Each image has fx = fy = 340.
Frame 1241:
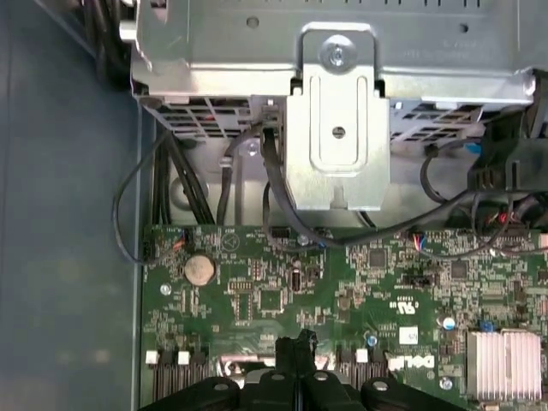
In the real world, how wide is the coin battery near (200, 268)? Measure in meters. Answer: 0.021 m.
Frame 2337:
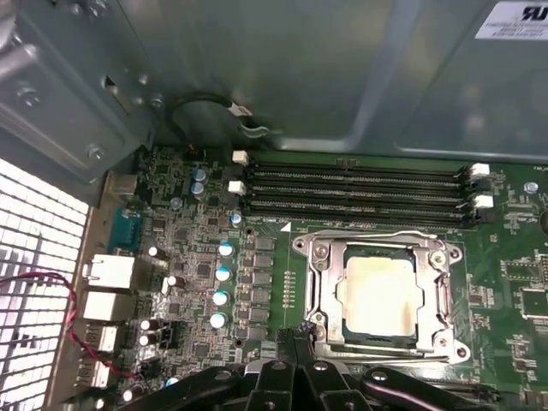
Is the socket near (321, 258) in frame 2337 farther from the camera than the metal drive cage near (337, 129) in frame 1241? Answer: Yes.
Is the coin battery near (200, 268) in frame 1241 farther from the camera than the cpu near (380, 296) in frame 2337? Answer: Yes.
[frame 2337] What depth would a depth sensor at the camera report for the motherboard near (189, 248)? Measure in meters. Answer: 0.215 m.
